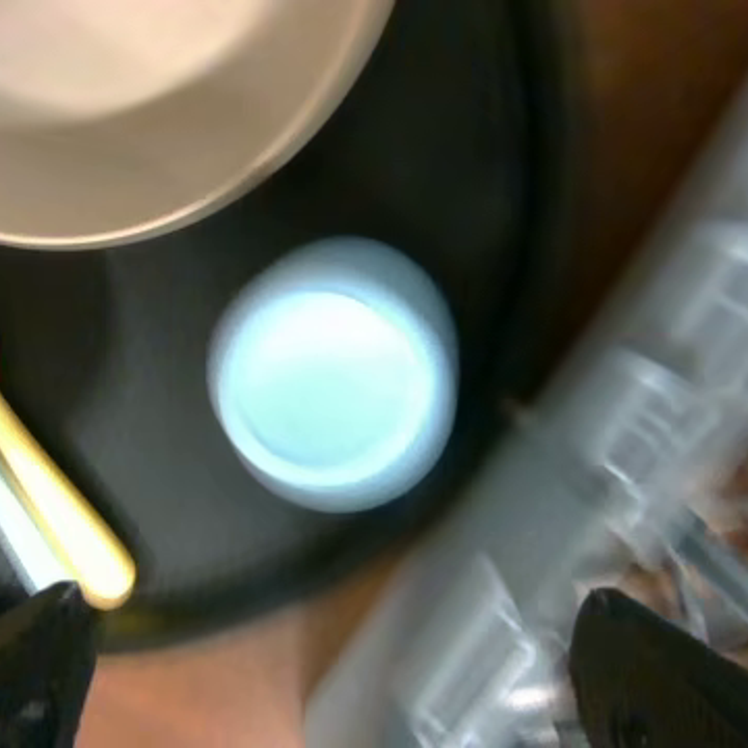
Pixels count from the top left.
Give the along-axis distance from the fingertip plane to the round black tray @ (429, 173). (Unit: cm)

Around 17.4 centimeters forward.

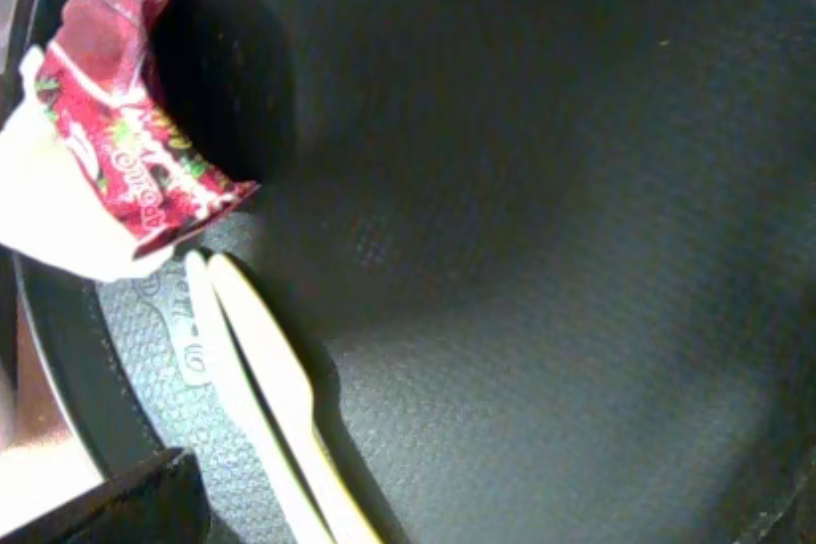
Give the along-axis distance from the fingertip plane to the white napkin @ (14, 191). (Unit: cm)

Around 16.5 centimeters forward.

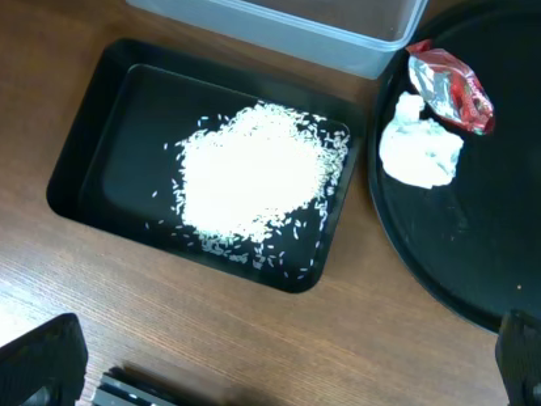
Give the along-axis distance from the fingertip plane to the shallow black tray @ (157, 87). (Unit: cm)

Around 37.8 centimeters forward.

